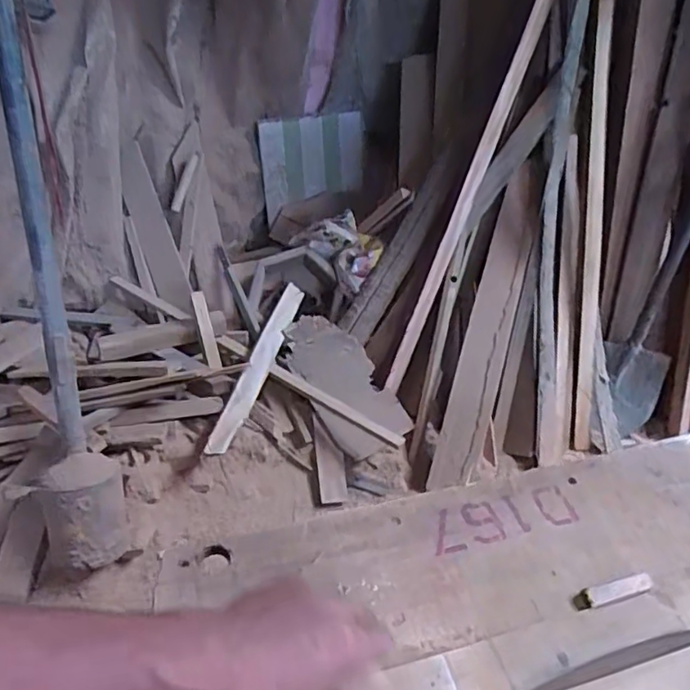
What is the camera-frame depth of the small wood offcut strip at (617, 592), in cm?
58.5
